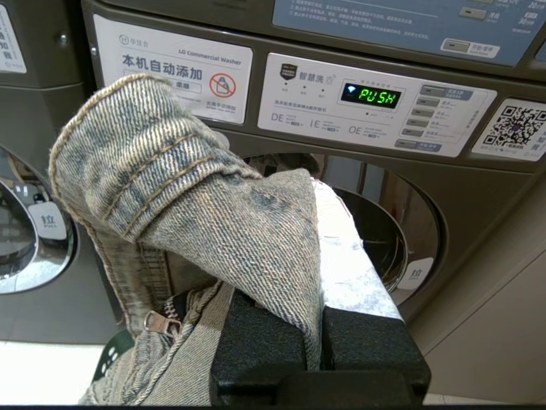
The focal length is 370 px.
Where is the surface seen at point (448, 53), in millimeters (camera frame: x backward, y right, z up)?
(-428, 194, 168)

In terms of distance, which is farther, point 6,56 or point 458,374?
point 458,374

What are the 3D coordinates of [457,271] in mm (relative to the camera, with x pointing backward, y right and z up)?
(-838, 400, -144)

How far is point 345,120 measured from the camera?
495 millimetres

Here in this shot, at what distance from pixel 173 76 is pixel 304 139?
188mm

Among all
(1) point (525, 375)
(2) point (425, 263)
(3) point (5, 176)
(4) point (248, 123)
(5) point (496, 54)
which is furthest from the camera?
(1) point (525, 375)

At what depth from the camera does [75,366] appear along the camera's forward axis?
1.091 m

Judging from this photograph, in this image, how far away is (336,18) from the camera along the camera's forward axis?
40.4 cm

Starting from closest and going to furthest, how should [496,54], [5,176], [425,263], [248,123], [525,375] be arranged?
1. [496,54]
2. [248,123]
3. [5,176]
4. [425,263]
5. [525,375]

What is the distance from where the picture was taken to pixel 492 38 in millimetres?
415

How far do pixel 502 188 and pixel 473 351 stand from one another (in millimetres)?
580

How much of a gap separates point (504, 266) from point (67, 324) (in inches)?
42.14

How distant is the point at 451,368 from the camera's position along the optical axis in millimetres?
1075

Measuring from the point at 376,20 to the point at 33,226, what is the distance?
2.268 feet

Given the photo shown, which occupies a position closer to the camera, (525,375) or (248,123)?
(248,123)

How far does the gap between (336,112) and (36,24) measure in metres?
0.388

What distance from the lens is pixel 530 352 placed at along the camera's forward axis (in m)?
0.946

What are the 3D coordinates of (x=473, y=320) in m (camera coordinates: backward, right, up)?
(-0.883, 0.458, -0.264)

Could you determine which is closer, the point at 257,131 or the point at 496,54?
the point at 496,54

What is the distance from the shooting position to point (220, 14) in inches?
16.19

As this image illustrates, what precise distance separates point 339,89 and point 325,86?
0.017 metres

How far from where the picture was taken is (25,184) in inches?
25.63

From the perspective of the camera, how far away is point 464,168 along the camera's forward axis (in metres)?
0.559
